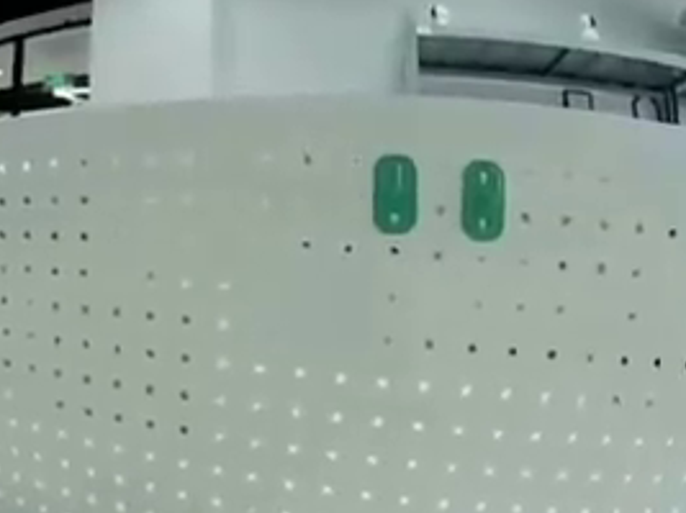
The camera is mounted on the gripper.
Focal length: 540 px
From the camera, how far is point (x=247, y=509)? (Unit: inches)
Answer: 13.4
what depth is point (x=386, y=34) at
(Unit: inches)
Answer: 105.7
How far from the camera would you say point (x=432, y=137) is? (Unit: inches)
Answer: 12.1
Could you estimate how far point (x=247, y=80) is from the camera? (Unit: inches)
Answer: 108.4
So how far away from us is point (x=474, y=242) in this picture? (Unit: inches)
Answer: 12.2
